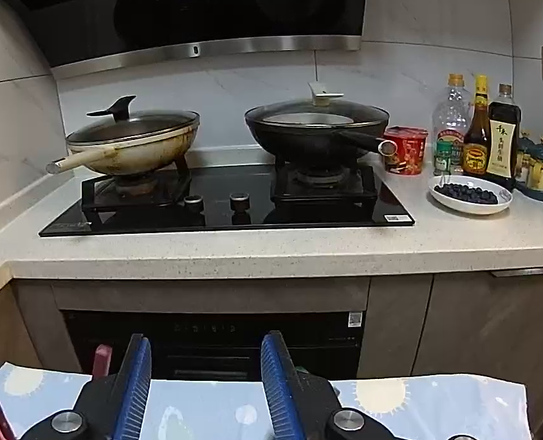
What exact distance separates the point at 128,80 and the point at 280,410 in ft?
3.833

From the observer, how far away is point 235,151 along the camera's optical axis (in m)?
1.150

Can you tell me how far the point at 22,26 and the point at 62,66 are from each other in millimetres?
180

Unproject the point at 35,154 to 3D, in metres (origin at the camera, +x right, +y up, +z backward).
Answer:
(-0.649, 0.196, -0.963)

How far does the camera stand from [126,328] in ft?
2.331

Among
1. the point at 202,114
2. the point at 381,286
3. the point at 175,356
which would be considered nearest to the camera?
the point at 381,286

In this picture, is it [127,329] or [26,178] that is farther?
[26,178]

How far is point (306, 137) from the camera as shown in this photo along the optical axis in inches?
30.54

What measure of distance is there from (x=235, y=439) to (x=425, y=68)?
3.593 feet

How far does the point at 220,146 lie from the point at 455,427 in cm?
97.6

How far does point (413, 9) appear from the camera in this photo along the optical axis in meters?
1.003

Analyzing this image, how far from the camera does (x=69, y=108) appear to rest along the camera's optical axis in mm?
1108

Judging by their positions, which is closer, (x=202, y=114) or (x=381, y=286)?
(x=381, y=286)

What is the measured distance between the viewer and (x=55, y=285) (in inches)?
26.36

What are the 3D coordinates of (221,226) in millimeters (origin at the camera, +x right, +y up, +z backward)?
(-92, -12, -733)

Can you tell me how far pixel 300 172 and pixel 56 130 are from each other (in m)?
0.760

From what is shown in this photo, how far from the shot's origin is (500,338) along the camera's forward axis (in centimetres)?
71.5

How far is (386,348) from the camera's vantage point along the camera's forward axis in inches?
28.49

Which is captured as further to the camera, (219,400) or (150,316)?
(150,316)

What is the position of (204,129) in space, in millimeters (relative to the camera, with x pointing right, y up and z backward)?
(-190, 268, -1144)

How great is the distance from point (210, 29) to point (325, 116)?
420 mm

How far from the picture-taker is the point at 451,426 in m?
0.372

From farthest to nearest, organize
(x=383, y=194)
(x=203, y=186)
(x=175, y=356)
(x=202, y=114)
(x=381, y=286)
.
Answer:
(x=202, y=114) > (x=203, y=186) > (x=383, y=194) > (x=175, y=356) > (x=381, y=286)
